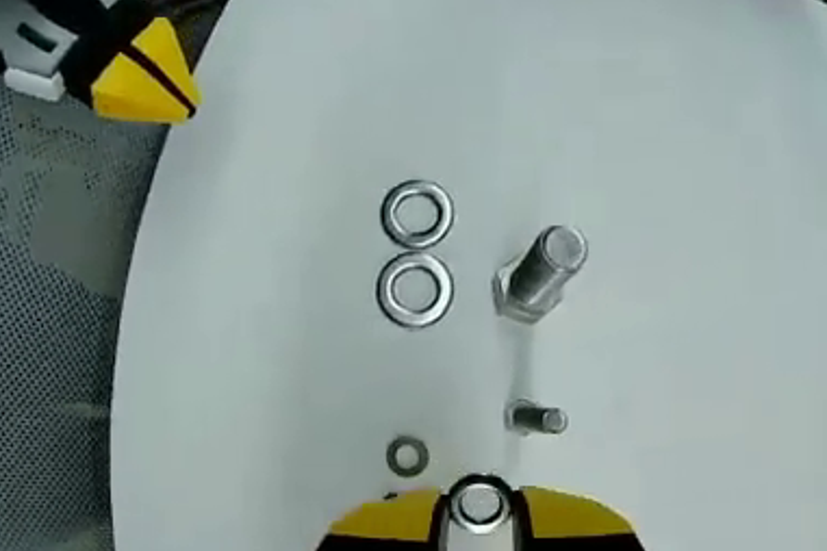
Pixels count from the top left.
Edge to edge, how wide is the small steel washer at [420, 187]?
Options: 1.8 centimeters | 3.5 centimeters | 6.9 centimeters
3.5 centimeters
